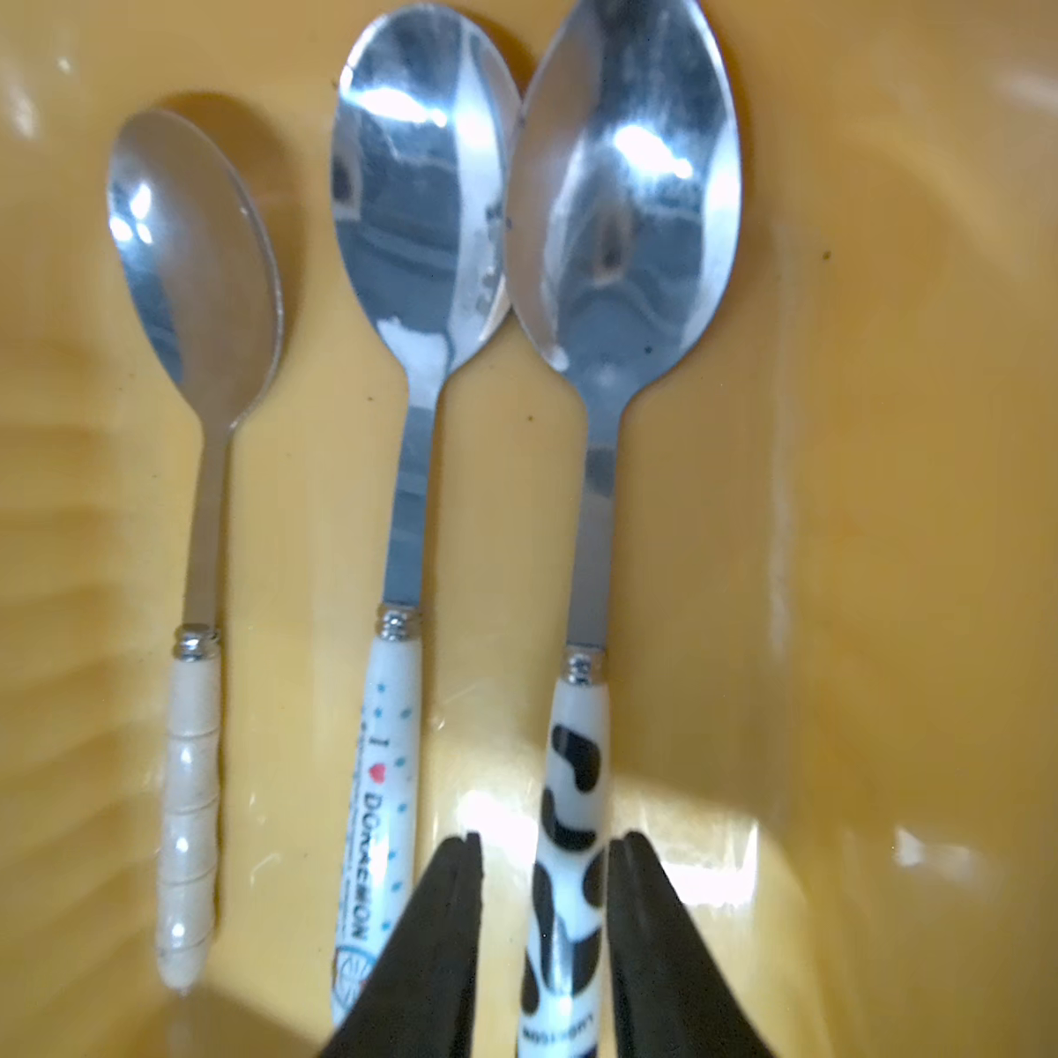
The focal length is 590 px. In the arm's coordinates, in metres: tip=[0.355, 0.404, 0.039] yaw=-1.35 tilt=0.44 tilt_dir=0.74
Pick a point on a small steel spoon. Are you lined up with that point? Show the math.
Small steel spoon: pixel (428, 93)
Where the gripper would land: (561, 830)
Offset right in the image: about -0.020 m
Offset up in the image: about 0.113 m
Image right, in the arm's axes = (cos(yaw), sin(yaw)) = (cos(-1.35), sin(-1.35)) = (0.219, -0.976)
Image up, in the arm's axes = (-sin(yaw), cos(yaw)) = (0.976, 0.219)
Move = offset right * image right + offset up * image up = -0.020 * (0.219, -0.976) + 0.113 * (0.976, 0.219) = (0.106, 0.044) m
New position = tip + move = (0.355, 0.404) + (0.106, 0.044) = (0.461, 0.448) m
Length of the move = sqrt(0.106^2 + 0.044^2) = 0.115 m
Lined up (within 0.02 m)? 0.115 >= 0.02, so no
